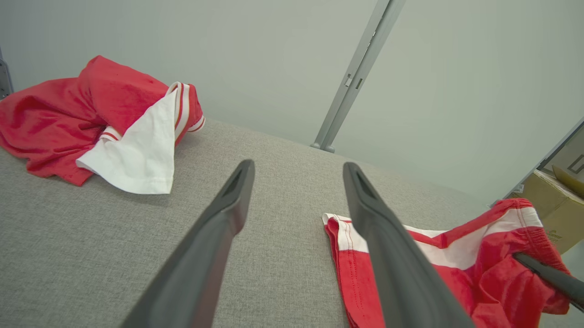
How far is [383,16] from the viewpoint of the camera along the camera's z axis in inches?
22.77

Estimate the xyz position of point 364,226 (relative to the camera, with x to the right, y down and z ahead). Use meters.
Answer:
(0.028, 0.026, 0.085)

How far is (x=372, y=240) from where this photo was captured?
0.255ft

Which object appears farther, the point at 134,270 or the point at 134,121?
the point at 134,121

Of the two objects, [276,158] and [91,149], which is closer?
[91,149]

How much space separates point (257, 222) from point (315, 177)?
0.443 feet

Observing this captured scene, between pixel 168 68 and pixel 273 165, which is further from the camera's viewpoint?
pixel 168 68

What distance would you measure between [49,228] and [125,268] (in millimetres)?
69

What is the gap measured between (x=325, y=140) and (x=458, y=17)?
1.638ft

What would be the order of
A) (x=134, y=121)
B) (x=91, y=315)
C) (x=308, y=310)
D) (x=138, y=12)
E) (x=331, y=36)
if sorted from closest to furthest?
(x=91, y=315)
(x=308, y=310)
(x=134, y=121)
(x=138, y=12)
(x=331, y=36)

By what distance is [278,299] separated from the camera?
0.182 meters

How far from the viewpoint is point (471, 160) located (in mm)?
832

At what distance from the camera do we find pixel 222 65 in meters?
0.564

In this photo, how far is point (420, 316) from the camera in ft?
0.175

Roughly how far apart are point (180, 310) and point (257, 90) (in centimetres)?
61.8

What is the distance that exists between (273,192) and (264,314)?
0.137 m

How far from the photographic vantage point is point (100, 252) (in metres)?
0.162

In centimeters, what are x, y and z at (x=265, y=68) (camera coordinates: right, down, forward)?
(-6.9, -24.0, 59.1)

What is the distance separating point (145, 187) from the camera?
200 millimetres

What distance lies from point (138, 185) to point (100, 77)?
139mm

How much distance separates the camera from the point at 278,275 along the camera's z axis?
0.198 m

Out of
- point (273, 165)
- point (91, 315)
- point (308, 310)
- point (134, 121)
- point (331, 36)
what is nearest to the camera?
point (91, 315)

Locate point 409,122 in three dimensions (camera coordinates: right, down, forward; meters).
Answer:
(0.397, -0.122, 0.749)
